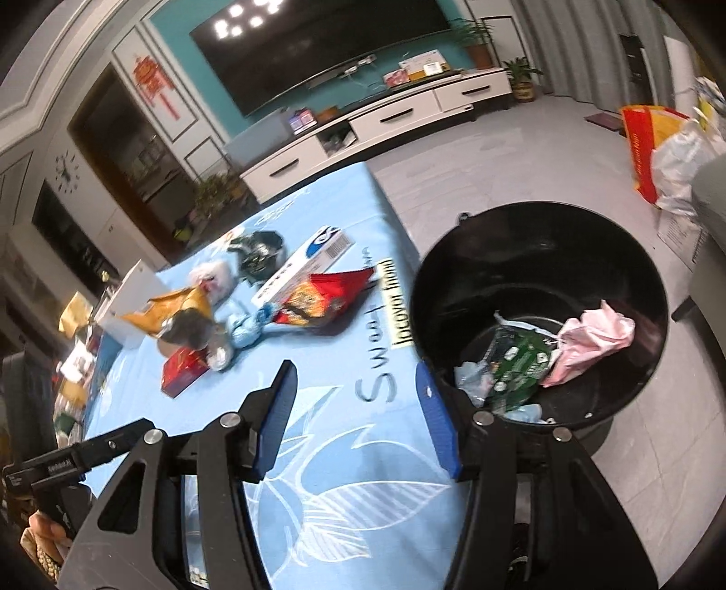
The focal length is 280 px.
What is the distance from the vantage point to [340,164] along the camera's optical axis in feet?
5.916

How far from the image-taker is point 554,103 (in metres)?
1.352

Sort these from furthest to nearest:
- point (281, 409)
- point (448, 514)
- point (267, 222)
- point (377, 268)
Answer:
point (267, 222) → point (377, 268) → point (448, 514) → point (281, 409)

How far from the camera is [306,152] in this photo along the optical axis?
166.8 centimetres

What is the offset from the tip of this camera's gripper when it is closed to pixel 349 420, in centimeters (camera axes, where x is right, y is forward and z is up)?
(-0.8, 5.8, -5.3)

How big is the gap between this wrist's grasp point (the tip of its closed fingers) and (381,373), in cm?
7.7

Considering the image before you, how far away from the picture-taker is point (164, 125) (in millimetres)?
1532

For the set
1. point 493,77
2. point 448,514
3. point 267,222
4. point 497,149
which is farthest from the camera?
point 493,77

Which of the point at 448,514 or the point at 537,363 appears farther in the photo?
the point at 537,363

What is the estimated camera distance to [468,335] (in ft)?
1.110

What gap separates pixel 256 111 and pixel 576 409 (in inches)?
90.01

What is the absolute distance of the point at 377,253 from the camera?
11.79 inches

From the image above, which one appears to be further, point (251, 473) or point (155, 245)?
point (155, 245)

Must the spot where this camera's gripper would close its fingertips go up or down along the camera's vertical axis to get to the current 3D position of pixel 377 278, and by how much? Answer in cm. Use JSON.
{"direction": "up", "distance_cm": 5.3}

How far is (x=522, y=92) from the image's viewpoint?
1.461 meters

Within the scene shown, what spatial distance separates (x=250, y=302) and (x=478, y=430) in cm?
34.4

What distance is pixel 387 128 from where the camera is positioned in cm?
160.5

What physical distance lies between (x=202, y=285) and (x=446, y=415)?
396 mm

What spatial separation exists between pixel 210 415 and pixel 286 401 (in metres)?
0.220

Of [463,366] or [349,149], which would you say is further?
[349,149]

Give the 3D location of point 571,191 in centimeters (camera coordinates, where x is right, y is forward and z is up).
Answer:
(80.5, 77.7, 39.4)

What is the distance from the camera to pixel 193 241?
2.778m

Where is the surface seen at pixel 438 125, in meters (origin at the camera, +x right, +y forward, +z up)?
(0.547, 1.629, 1.182)

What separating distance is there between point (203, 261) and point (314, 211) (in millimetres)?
341

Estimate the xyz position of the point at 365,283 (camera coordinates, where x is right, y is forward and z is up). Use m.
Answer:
(0.006, 0.257, 0.011)

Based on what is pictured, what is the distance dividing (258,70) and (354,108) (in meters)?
0.782

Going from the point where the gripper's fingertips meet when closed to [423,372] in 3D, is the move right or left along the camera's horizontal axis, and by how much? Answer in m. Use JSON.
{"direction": "right", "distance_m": 0.026}
